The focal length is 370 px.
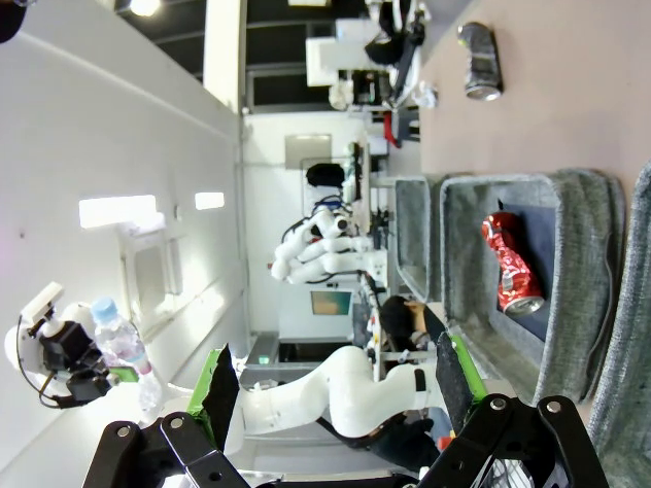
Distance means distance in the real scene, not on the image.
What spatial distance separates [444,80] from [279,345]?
190.04 inches

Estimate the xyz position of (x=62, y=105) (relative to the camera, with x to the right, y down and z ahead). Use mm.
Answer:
(-1567, -840, 1750)

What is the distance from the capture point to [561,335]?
0.865 feet

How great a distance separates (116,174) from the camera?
243.8 centimetres

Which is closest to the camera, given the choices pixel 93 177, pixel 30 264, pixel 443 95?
pixel 443 95

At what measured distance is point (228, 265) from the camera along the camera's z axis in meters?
4.971

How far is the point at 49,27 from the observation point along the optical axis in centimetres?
148.9

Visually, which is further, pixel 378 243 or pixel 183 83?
pixel 183 83

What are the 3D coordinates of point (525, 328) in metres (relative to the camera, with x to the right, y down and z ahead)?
(0.256, 0.107, 0.426)

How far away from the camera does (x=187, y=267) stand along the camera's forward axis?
3.661 meters

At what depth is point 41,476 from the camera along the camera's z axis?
4.224ft

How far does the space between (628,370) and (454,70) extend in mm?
620

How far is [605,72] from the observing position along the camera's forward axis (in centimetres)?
24.8

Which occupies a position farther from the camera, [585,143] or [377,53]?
[377,53]

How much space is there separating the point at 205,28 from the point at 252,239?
11.194ft

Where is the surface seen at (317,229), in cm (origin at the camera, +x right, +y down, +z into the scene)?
(-4.9, -9.4, 235.6)

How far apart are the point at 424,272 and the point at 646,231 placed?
26.06 inches

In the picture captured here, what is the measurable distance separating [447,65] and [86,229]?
2256 millimetres

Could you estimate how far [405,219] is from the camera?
0.877 metres

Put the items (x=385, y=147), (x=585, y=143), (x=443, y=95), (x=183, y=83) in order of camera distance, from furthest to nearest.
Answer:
1. (x=385, y=147)
2. (x=183, y=83)
3. (x=443, y=95)
4. (x=585, y=143)

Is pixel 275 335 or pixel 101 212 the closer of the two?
pixel 101 212

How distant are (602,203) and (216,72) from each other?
5738 millimetres

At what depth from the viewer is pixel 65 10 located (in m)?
1.583
